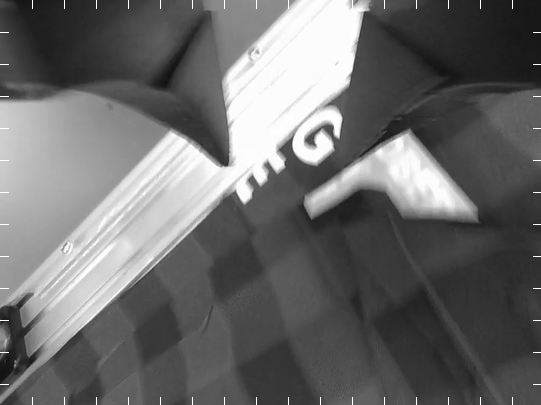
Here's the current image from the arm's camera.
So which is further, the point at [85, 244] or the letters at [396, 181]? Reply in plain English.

The point at [85, 244].

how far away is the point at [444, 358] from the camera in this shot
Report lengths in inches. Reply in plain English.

I'd say 5.5 in.

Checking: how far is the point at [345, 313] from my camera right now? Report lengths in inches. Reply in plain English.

The point at [345, 313] sits about 6.7 in away.

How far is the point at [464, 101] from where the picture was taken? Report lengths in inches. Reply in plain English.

Somewhere near 3.0 in.

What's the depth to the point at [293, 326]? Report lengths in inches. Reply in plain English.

Its depth is about 7.0 in.

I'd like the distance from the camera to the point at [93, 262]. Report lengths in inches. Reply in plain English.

The point at [93, 262] sits about 11.1 in away.

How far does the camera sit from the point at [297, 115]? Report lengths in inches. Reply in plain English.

That's 9.3 in.

